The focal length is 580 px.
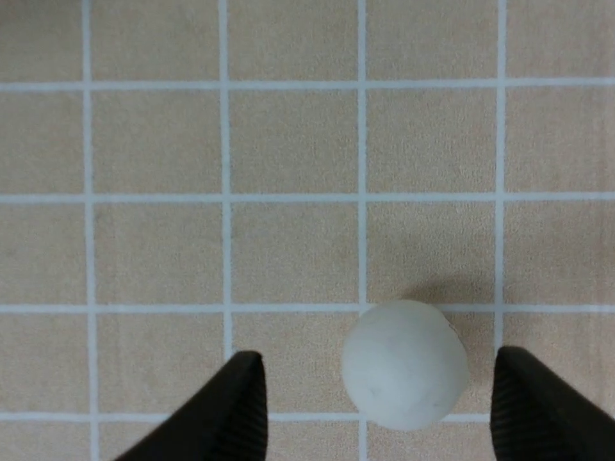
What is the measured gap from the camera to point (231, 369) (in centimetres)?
10.6

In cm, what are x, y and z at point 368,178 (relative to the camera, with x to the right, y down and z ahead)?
(2.2, -1.8, 20.7)

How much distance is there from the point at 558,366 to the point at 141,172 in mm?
165

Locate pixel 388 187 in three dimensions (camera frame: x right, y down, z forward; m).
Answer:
(0.029, -0.016, 0.206)

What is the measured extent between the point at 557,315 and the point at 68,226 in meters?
0.18

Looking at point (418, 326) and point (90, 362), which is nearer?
point (418, 326)

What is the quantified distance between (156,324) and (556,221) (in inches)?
5.84

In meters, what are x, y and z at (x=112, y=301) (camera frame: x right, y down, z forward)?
(-0.070, 0.026, 0.217)

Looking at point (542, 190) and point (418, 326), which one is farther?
point (542, 190)

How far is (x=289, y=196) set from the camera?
0.21 meters

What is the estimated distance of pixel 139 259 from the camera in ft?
0.71

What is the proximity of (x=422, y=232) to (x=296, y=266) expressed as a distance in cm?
4.7

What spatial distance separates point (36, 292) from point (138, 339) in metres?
0.04

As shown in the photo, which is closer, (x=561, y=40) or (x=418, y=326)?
(x=418, y=326)

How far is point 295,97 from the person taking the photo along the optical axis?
0.21 metres

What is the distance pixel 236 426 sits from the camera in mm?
96

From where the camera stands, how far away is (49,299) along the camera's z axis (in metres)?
0.22

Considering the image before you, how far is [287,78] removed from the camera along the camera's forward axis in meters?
0.21

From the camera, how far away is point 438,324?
0.17 meters

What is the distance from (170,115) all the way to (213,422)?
148mm

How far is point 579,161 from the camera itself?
20.0cm
